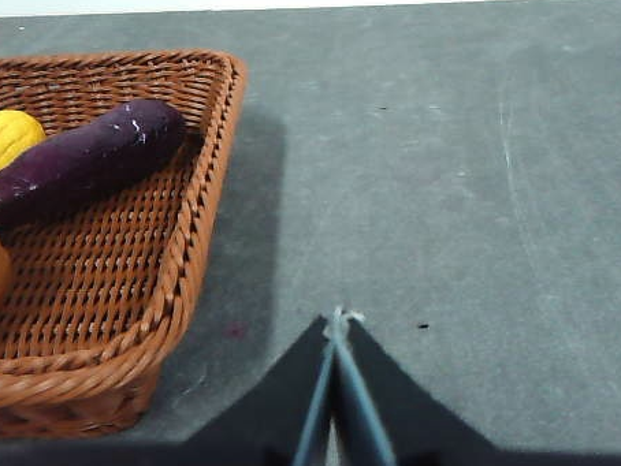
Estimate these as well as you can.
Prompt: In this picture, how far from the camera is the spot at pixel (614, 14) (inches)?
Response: Somewhere near 25.9 inches.

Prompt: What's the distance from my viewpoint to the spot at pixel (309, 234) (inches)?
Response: Estimated at 14.0 inches.

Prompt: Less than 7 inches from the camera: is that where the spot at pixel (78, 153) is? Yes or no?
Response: no

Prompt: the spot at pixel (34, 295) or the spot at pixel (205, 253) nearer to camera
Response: Looks like the spot at pixel (205, 253).

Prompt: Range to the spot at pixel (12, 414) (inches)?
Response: Close to 9.0 inches.

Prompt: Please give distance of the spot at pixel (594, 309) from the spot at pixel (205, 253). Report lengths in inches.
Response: ~7.4 inches

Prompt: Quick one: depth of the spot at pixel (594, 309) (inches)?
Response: Looks like 11.6 inches.

